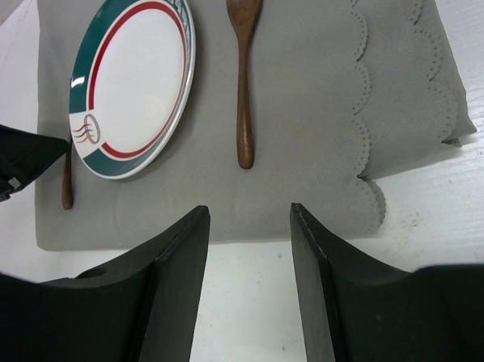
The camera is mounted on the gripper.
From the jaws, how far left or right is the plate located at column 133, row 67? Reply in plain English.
Approximately 12.3 centimetres to the left.
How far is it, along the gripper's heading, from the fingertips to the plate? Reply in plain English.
21.0 centimetres ahead.
